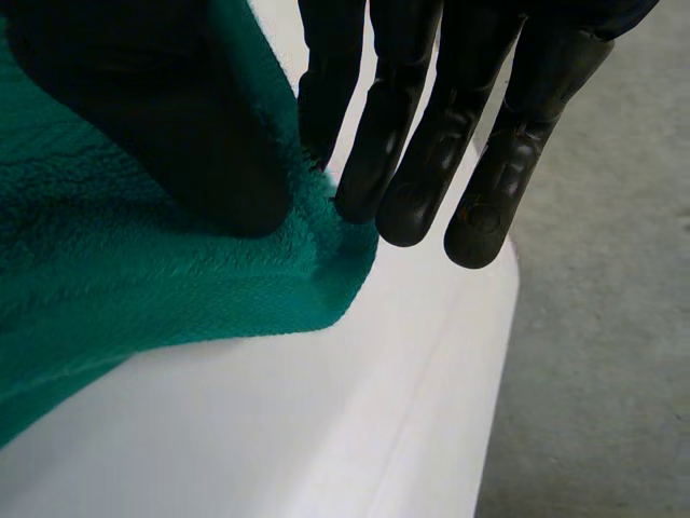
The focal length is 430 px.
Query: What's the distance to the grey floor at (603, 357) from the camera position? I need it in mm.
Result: In this image, the depth of the grey floor at (603, 357) is roughly 662 mm.
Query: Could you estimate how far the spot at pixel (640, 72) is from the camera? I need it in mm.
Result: From where the picture was taken, the spot at pixel (640, 72) is about 478 mm away.
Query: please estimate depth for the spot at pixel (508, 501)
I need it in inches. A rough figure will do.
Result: From the viewpoint of this photo, the spot at pixel (508, 501) is 36 in away.
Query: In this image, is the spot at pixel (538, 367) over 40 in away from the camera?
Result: No
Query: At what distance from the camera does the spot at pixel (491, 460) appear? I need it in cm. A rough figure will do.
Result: The depth of the spot at pixel (491, 460) is 87 cm.
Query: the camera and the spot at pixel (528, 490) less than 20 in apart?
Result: No
